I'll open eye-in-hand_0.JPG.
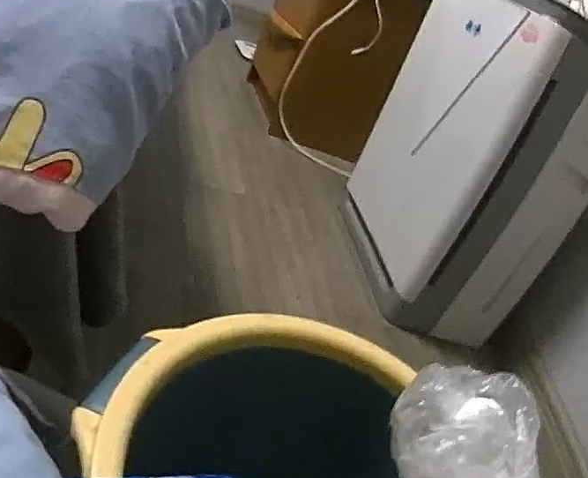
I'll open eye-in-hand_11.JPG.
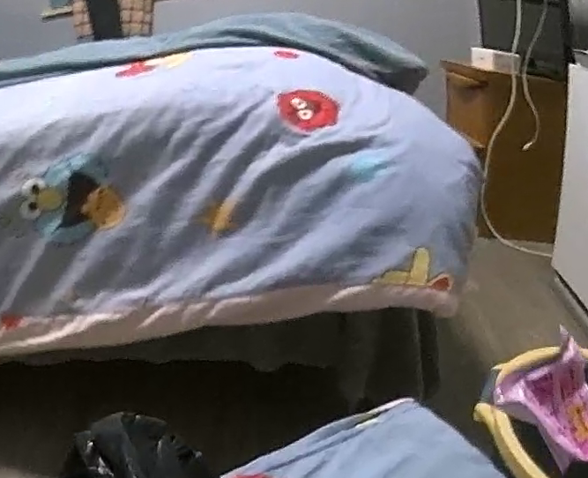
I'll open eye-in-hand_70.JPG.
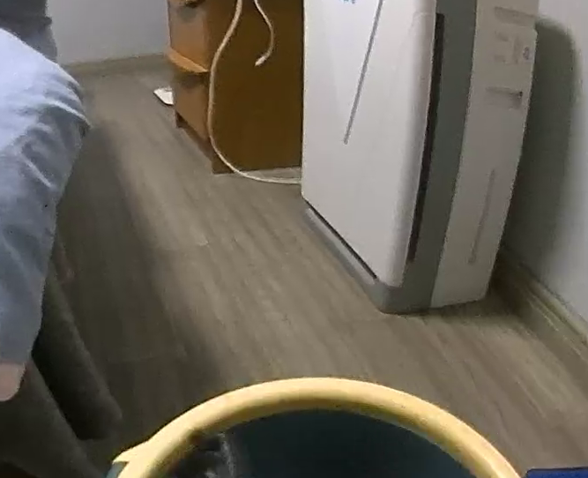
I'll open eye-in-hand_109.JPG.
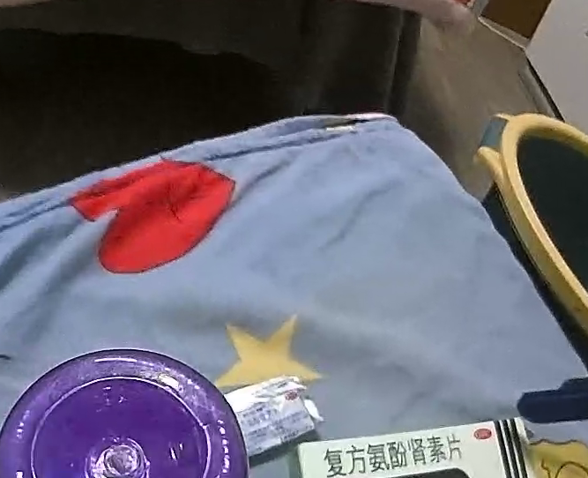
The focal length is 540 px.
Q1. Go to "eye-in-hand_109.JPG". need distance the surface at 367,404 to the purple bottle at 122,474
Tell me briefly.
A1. roughly 8.0 in

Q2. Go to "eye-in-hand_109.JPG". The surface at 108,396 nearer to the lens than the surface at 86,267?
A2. yes

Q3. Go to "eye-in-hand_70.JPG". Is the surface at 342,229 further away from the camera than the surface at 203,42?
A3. no

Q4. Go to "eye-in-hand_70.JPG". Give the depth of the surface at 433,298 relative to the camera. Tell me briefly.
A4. Depth: 36.3 in.

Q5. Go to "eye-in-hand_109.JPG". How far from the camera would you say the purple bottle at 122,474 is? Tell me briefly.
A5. Close to 2.8 in.

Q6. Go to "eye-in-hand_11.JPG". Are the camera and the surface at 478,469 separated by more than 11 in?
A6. yes

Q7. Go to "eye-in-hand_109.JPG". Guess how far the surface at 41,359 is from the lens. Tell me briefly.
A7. 8.7 in from the camera.

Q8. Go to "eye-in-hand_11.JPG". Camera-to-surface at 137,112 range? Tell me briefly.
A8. Maybe 26.4 in.

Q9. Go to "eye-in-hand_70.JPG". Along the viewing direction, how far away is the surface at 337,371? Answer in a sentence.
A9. Its depth is about 30.1 in.

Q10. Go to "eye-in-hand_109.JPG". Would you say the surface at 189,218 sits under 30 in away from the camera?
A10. yes

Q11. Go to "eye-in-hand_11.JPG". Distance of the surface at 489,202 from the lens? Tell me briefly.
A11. Depth: 61.7 in.

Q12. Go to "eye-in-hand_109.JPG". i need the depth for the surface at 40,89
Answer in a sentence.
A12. That's 26.8 in.

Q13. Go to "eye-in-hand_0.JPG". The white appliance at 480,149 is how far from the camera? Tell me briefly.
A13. Roughly 30.9 in from the viewpoint.

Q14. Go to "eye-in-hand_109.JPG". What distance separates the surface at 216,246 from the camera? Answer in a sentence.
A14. It's roughly 11.4 in from the lens.

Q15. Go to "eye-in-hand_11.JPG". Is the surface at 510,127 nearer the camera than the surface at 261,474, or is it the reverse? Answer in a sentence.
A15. That's the surface at 261,474.

